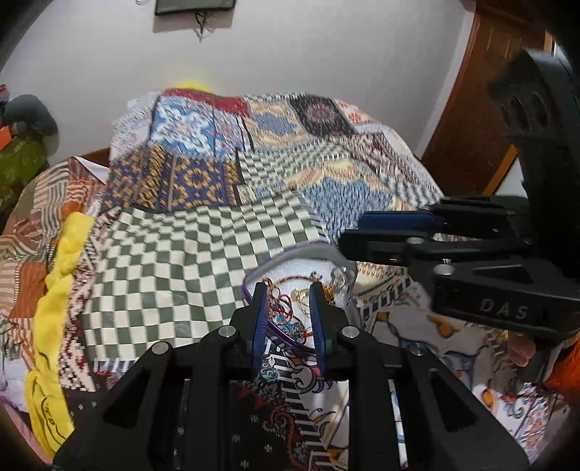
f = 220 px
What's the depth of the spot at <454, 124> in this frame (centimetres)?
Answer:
Roughly 141.3 centimetres
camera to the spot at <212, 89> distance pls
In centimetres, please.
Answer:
Roughly 98.4 centimetres
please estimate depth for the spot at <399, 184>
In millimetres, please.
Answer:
Roughly 384 millimetres
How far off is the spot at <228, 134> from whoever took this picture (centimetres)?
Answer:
Roughly 41.5 centimetres
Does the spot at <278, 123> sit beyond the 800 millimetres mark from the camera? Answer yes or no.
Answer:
No
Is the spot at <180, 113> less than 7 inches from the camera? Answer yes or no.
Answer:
No
